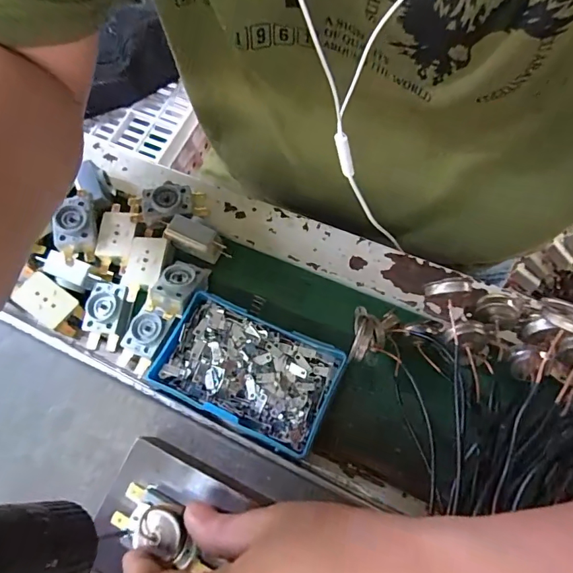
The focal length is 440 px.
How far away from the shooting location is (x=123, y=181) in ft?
1.22

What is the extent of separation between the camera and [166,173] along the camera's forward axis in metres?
0.37

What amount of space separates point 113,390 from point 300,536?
0.17m

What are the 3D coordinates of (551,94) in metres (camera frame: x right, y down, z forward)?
(0.131, -0.095, 0.218)

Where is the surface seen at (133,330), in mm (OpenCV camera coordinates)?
(-108, 31, 312)

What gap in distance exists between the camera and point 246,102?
319 mm

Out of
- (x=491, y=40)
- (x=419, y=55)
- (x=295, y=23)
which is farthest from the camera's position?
(x=295, y=23)

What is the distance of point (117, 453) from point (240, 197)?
20.5cm

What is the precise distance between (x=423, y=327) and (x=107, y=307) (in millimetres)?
221

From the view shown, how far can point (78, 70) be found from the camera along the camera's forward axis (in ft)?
0.88

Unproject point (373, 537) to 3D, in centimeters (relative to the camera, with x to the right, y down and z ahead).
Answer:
(3.0, 8.7, 15.3)

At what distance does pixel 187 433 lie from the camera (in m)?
0.27

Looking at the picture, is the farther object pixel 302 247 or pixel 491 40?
pixel 302 247

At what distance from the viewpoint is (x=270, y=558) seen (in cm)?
15.8

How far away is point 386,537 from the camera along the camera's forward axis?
0.499ft

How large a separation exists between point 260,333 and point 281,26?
18.9cm

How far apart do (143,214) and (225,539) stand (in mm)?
234

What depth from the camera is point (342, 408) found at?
0.961 feet

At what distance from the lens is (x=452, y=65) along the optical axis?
224 millimetres

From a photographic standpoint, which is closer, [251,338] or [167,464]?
[167,464]

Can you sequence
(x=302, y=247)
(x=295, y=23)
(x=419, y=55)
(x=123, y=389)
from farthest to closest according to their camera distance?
(x=302, y=247), (x=123, y=389), (x=295, y=23), (x=419, y=55)

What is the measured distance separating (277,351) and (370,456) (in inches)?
3.54
